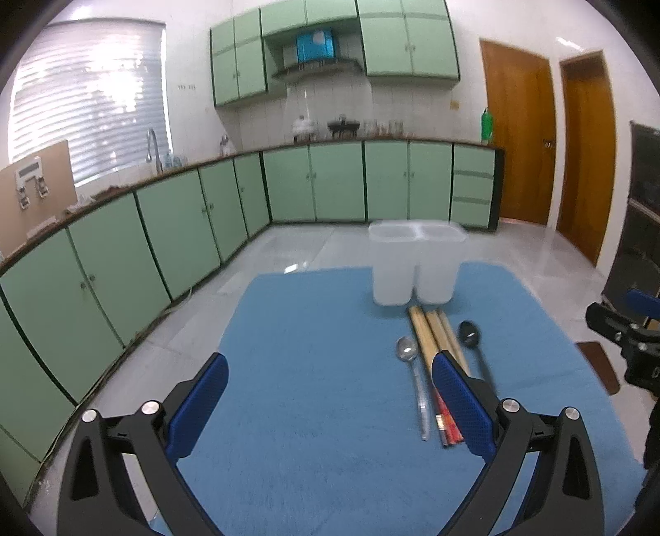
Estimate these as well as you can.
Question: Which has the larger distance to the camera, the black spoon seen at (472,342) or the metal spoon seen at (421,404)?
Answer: black spoon

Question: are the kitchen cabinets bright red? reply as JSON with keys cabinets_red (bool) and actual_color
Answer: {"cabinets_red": false, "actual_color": "light green"}

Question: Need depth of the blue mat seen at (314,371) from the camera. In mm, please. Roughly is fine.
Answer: 315

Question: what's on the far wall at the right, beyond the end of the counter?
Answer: two brown doors

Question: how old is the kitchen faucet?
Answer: Can't tell the faucet's age from a photo.

